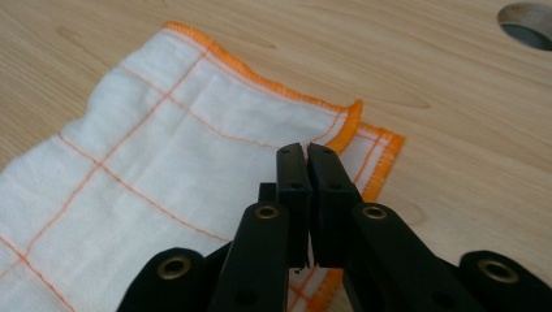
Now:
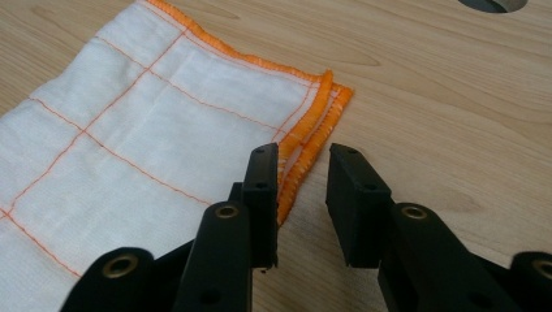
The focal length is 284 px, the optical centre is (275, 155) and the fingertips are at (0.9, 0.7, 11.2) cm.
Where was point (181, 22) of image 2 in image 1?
[202, 43]
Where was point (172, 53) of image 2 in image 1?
[192, 78]
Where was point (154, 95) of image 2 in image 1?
[174, 125]
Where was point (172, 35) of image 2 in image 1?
[192, 57]
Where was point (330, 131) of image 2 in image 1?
[381, 184]
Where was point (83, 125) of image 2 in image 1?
[99, 158]
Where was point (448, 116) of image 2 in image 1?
[508, 170]
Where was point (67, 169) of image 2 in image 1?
[83, 208]
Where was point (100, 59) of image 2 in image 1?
[118, 85]
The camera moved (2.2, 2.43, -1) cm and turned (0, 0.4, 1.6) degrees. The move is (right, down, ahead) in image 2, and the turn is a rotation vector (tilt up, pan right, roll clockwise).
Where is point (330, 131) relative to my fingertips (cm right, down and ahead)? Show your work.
Same point in image 1: (381, 184)
Lens distortion: small
Without the rotation = (381, 184) rotated by (0, -0.4, -1.6) degrees = (380, 181)
Disparity in x = 380 - 330 = 50 px
Pixels from centre = 380 - 275 = 105 px
Depth = (focal length * move right - pixels from centre * move ahead) / disparity = (284 * 2.2 - 105 * (-1)) / 50 = (624.8 - (-105)) / 50 = 729.8 / 50 = 14.6 cm
Right of the camera = (x - centre x) * depth / focal length = (330 - 275) * 14.6 / 284 = 2.8 cm
Down from the camera = (y - centre y) * depth / focal length = (131 - 155) * 14.6 / 284 = -1.2 cm
From the fingertips = (right, down, depth) - fingertips = (2.8, -1.2, 14.6) - (0.9, 0.7, 11.2) = (1.9, -1.9, 3.4) cm
If I closed now, would that point be between the fingertips? no
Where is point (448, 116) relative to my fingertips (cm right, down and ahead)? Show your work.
Same point in image 1: (508, 170)
Lens distortion: small
Without the rotation = (508, 170) rotated by (0, -0.4, -1.6) degrees = (505, 163)
Disparity in x = 505 - 448 = 57 px
Pixels from centre = 505 - 275 = 230 px
Depth = (focal length * move right - pixels from centre * move ahead) / disparity = (284 * 2.2 - 230 * (-1)) / 57 = (624.8 - (-230)) / 57 = 854.8 / 57 = 15.0 cm
Right of the camera = (x - centre x) * depth / focal length = (448 - 275) * 15.0 / 284 = 9.1 cm
Down from the camera = (y - centre y) * depth / focal length = (116 - 155) * 15.0 / 284 = -2.1 cm
From the fingertips = (right, down, depth) - fingertips = (9.1, -2.1, 15.0) - (0.9, 0.7, 11.2) = (8.2, -2.8, 3.8) cm
If I closed now, would that point be between the fingertips? no
